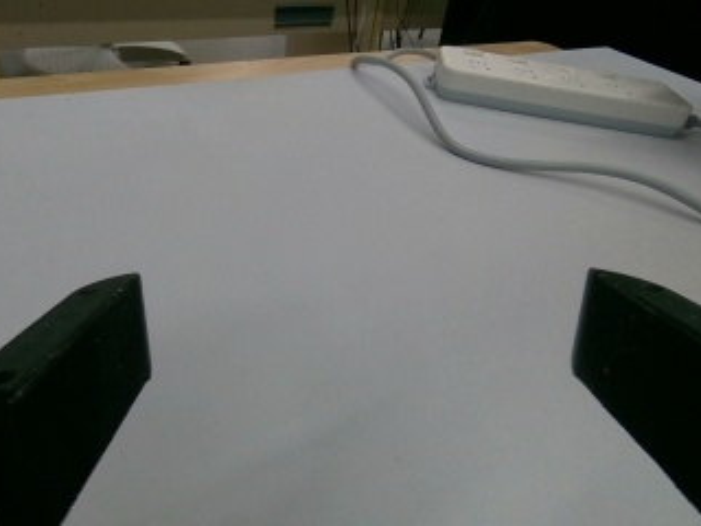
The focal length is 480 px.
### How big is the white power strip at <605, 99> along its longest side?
I make the white power strip at <605, 99> about 0.220 metres.

